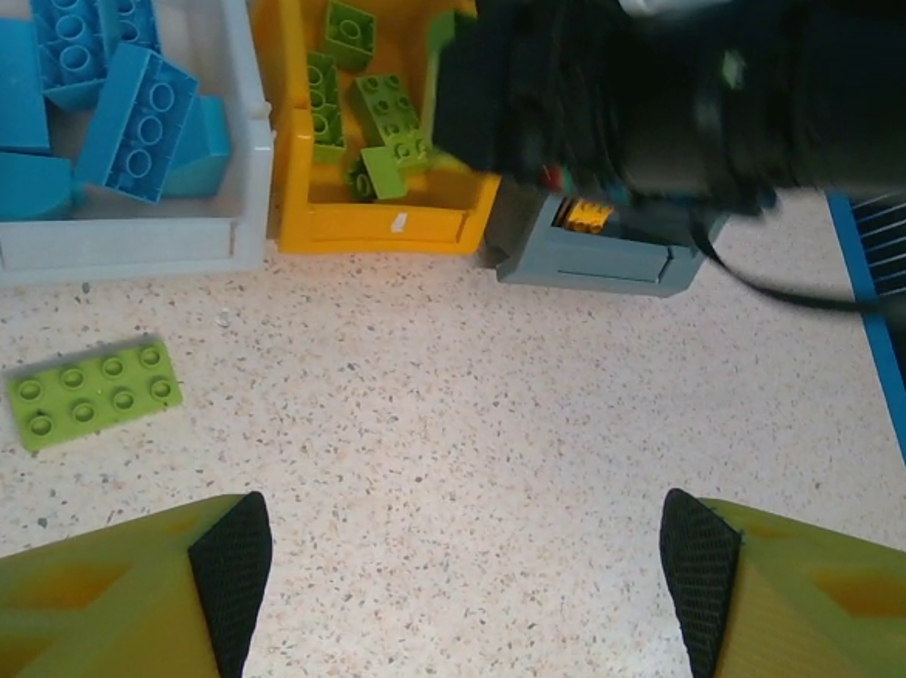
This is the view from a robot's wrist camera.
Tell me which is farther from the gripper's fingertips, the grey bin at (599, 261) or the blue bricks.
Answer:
The grey bin.
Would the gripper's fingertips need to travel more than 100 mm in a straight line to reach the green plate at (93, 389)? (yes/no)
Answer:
Yes.
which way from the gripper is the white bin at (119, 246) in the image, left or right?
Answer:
Left.
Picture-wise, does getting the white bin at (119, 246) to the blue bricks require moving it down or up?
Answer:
Up.
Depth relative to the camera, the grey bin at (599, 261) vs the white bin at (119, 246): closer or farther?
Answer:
Farther.
